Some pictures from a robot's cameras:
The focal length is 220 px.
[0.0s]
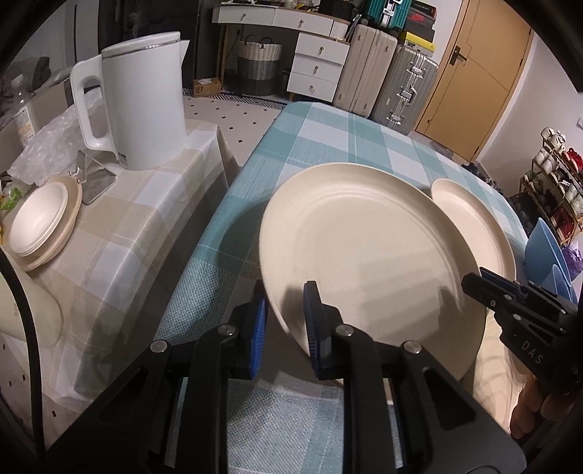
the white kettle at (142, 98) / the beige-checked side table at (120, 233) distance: 23.2 centimeters
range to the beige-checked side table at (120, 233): 28.6 centimeters
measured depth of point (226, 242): 20.2 centimeters
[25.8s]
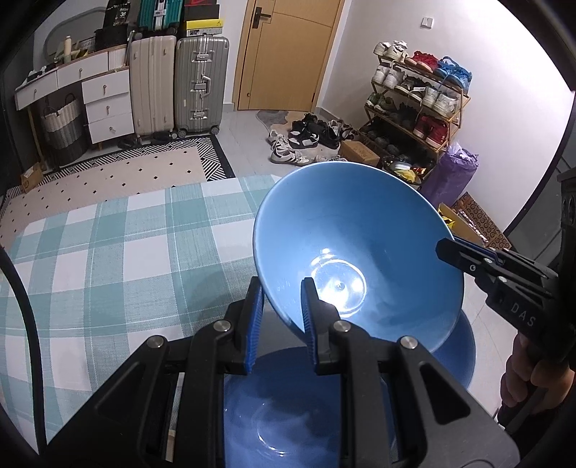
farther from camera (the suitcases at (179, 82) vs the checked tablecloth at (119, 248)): the suitcases
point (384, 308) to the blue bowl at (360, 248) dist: 7.0 centimeters
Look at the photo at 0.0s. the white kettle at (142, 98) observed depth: 27.8 centimeters
